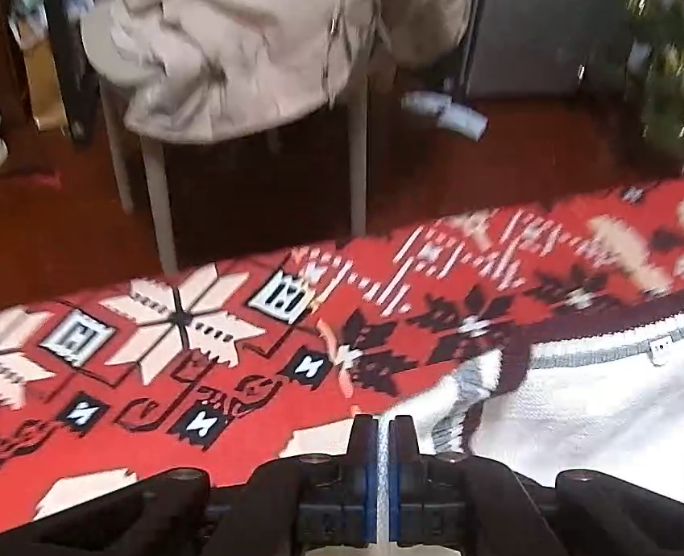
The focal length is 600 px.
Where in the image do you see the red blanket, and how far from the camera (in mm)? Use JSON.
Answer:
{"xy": [65, 367], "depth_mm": 323}

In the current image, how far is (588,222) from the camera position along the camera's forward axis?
434 millimetres

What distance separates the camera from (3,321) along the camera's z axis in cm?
34.1

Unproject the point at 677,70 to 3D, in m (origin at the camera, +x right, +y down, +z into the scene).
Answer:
(0.763, -0.487, 1.167)

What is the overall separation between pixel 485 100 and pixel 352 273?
1283mm

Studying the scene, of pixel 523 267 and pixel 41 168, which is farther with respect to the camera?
pixel 41 168

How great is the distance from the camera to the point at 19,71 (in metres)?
1.28

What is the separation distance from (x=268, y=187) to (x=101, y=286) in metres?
0.40

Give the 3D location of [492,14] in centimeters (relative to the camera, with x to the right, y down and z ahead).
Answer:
(35.2, -63.5, 131.0)

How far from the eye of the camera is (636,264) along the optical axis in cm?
40.4

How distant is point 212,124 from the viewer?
0.73m

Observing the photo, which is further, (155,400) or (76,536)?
(155,400)

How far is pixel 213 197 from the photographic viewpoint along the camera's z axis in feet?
3.96

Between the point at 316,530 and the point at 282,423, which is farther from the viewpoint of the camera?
the point at 282,423

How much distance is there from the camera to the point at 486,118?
146.5cm

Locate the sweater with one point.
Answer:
[630, 414]

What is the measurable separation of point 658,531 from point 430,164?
1.28 metres

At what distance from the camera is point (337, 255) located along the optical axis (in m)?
0.40

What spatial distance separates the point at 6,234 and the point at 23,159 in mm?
271
